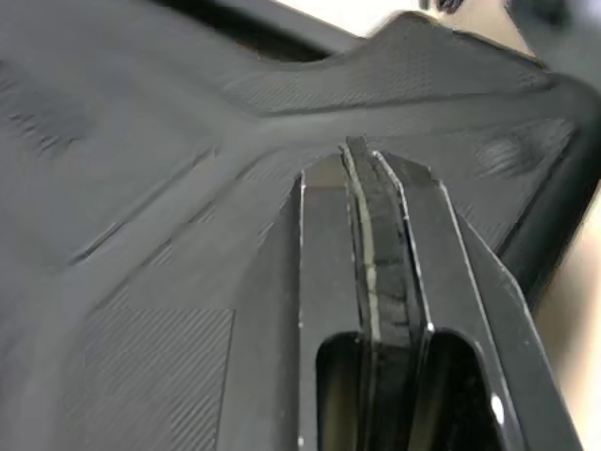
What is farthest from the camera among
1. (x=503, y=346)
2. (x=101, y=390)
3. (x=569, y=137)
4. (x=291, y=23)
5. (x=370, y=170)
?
(x=291, y=23)

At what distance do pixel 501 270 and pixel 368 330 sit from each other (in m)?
0.019

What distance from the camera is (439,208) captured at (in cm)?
6.7

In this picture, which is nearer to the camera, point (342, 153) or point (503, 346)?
point (503, 346)

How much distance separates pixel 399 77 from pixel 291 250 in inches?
3.63

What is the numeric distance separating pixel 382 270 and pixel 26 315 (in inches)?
3.08

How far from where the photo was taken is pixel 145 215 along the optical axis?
117mm

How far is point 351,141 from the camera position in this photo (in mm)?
90

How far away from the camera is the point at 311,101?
0.443 feet

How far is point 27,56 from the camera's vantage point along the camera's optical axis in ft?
0.467

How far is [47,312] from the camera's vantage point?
106 millimetres

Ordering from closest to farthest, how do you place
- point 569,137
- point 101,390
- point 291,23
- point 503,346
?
point 503,346, point 101,390, point 569,137, point 291,23

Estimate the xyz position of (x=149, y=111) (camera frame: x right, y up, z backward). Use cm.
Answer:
(-3.7, 2.8, -13.3)

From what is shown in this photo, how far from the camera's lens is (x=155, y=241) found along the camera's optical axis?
0.114 m

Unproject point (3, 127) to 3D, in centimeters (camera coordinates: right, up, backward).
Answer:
(-7.1, 2.4, -13.1)

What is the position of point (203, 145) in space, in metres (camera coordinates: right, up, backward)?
(-0.023, 0.019, -0.127)

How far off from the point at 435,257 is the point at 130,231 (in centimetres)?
7.5

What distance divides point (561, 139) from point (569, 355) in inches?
2.22

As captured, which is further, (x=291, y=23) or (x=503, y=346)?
(x=291, y=23)

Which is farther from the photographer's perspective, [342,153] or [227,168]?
[227,168]

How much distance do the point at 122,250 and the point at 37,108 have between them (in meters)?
0.049

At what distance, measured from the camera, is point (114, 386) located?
9.8 cm

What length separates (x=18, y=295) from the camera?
0.109 meters
